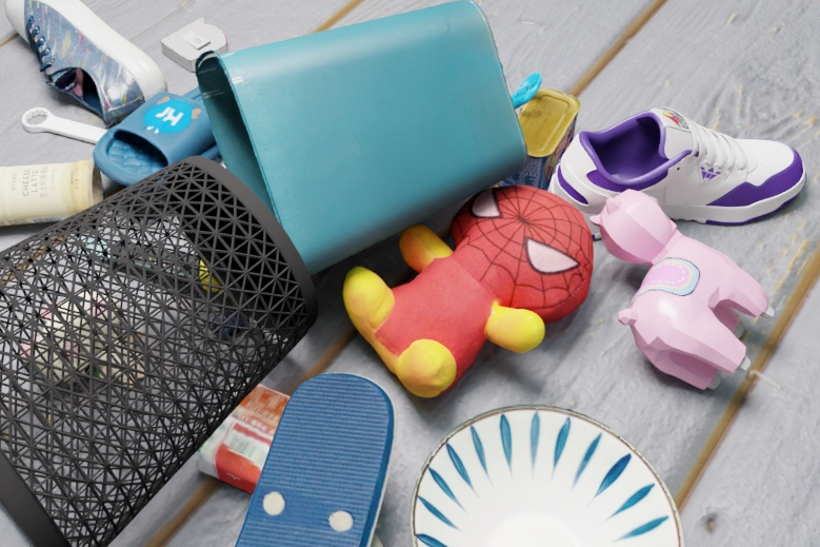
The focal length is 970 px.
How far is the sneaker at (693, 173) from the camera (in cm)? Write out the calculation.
Edges: (561, 157), (806, 173)
True span parallel to the image plane ≈ 22.1 cm
Span in the image = √((806 - 561)² + (173 - 157)²) = 246 px
Depth = focal length × true span / span in the image = 970 × 22.1 / 246 = 87.1 cm
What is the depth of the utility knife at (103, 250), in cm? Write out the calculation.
Edges: (80, 237), (221, 285)
True span parallel to the image plane ≈ 13.3 cm
Span in the image = √((221 - 80)² + (285 - 237)²) = 149 px
Depth = focal length × true span / span in the image = 970 × 13.3 / 149 = 86.6 cm
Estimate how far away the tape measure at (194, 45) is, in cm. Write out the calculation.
Edges: (170, 59), (219, 28)
True span parallel to the image plane ≈ 6.5 cm
Span in the image = √((219 - 170)² + (59 - 28)²) = 58 px
Depth = focal length × true span / span in the image = 970 × 6.5 / 58 = 108.7 cm
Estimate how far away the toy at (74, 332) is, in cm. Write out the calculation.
Edges: (19, 342), (144, 343)
True span parallel to the image plane ≈ 10.3 cm
Span in the image = √((144 - 19)² + (343 - 342)²) = 125 px
Depth = focal length × true span / span in the image = 970 × 10.3 / 125 = 79.9 cm
